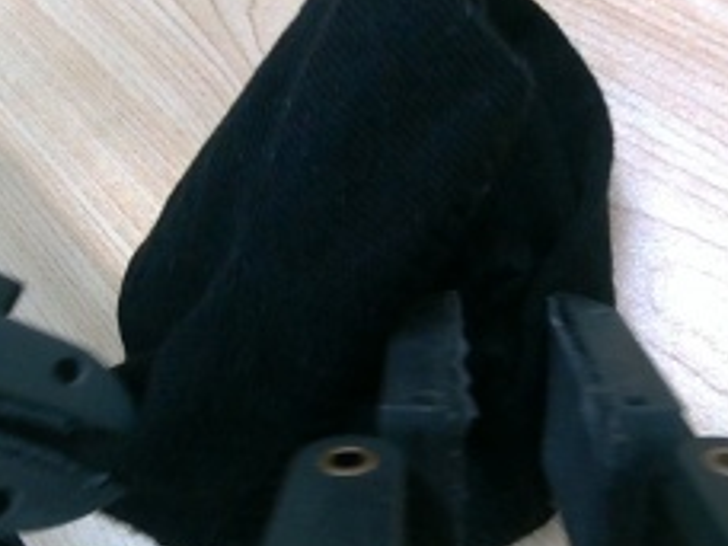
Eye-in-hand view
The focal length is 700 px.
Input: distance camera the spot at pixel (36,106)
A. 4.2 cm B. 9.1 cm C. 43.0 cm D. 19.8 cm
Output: D
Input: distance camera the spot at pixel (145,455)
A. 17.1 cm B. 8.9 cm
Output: B
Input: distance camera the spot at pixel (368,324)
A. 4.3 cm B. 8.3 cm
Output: B
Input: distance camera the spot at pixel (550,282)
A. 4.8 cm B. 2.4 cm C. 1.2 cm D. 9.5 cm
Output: D
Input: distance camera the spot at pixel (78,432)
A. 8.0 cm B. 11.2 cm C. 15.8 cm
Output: A
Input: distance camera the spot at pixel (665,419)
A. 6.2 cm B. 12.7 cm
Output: A
